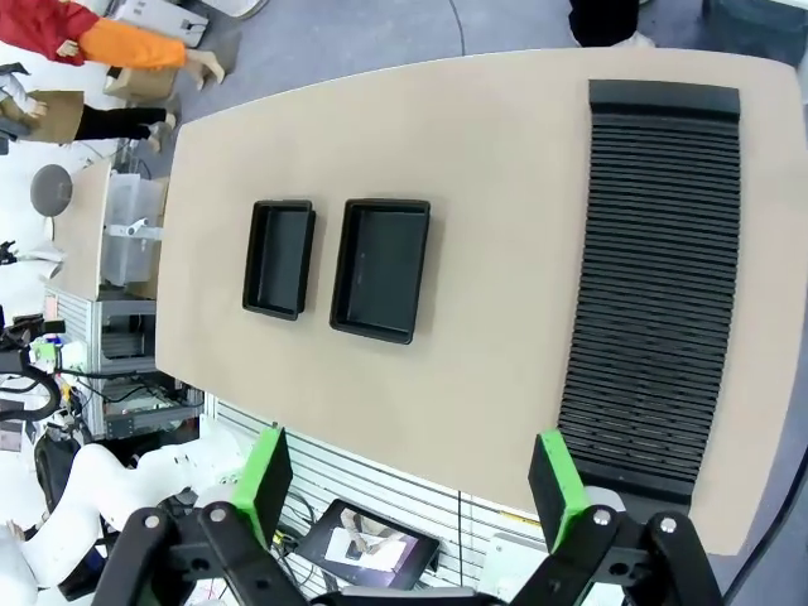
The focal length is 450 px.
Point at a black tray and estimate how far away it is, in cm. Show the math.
Position in the image: (383, 245)
Edges: (370, 338), (388, 200)
Size in the image = sqrt((388 - 370)^2 + (338 - 200)^2) = 139 px
True size: about 19.0 cm
Depth = focal length * true size / size in the image = 450 * 19.0 / 139 = 61.5 cm
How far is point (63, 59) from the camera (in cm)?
153.5
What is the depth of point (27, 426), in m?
2.033
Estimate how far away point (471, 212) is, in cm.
56.8
